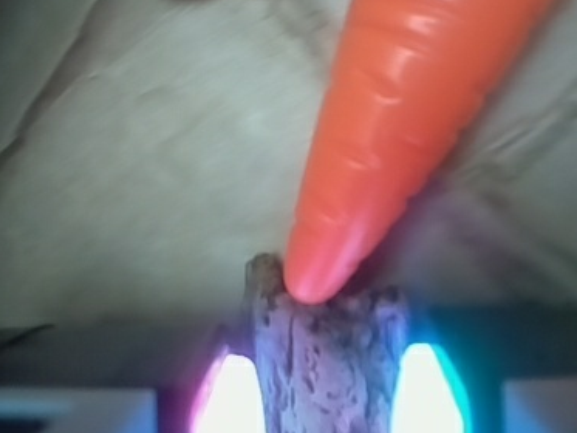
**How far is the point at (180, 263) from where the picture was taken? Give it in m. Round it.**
That's 0.08 meters.

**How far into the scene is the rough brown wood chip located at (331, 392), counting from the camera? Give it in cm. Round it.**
7 centimeters from the camera.

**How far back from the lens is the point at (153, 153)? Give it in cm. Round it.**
The point at (153, 153) sits about 8 centimeters away.

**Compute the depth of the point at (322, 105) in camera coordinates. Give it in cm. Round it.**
It's roughly 7 centimeters from the lens.

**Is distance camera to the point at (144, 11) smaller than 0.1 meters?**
Yes

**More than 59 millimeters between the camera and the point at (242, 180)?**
Yes

